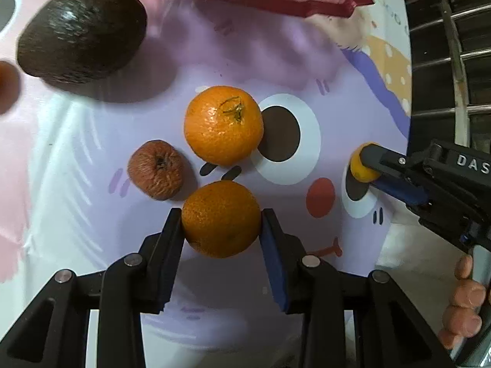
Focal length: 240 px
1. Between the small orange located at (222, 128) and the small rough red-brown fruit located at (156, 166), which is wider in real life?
the small orange
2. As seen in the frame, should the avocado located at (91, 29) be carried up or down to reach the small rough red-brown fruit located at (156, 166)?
down
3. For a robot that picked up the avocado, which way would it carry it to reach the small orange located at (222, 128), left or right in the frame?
right
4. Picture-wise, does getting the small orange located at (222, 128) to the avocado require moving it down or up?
up
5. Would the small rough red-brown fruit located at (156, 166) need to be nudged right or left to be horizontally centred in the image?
right
